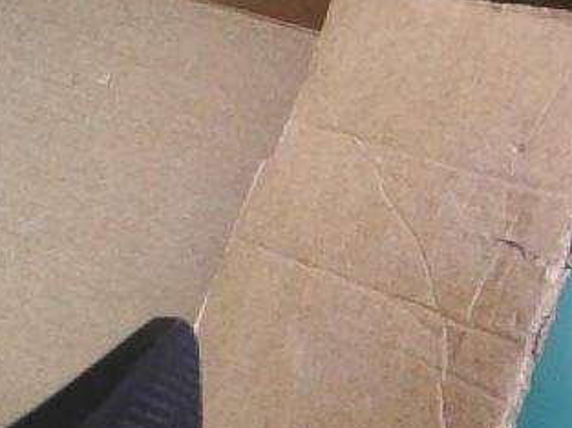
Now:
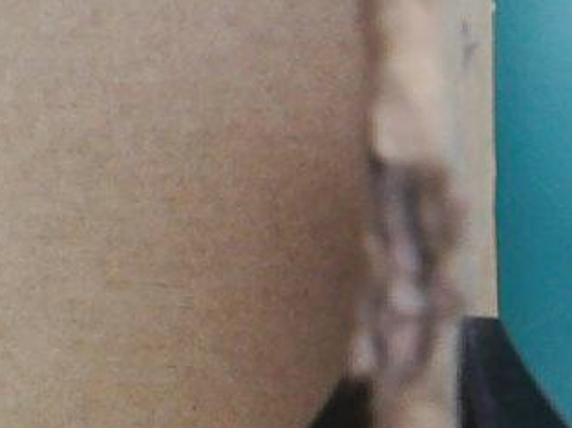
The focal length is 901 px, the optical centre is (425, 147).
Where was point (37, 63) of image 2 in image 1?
[191, 208]
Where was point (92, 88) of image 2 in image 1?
[223, 221]
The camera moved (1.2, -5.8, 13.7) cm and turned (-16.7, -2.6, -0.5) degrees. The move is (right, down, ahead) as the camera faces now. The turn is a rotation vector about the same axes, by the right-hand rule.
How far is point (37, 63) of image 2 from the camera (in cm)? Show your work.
In image 1: (191, 208)
Lens distortion: small
Corrected for the turn = (191, 208) rotated by (16.7, 2.6, 0.5) degrees = (230, -59)
Shift in x = 230 - 37 = 193 px
Pixels from centre = 230 - 425 = -195 px
Depth = (focal length * move right - pixels from centre * move ahead) / shift = (901 * 1.2 - (-195) * 13.7) / 193 = (1081.2 - (-2671.5)) / 193 = 3752.7 / 193 = 19.4 cm
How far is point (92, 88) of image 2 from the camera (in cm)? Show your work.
In image 1: (223, 221)
Lens distortion: small
Corrected for the turn = (223, 221) rotated by (16.7, 2.6, 0.5) degrees = (263, -46)
Shift in x = 263 - 92 = 171 px
Pixels from centre = 263 - 425 = -162 px
Depth = (focal length * move right - pixels from centre * move ahead) / shift = (901 * 1.2 - (-162) * 13.7) / 171 = (1081.2 - (-2219.4)) / 171 = 3300.6 / 171 = 19.3 cm
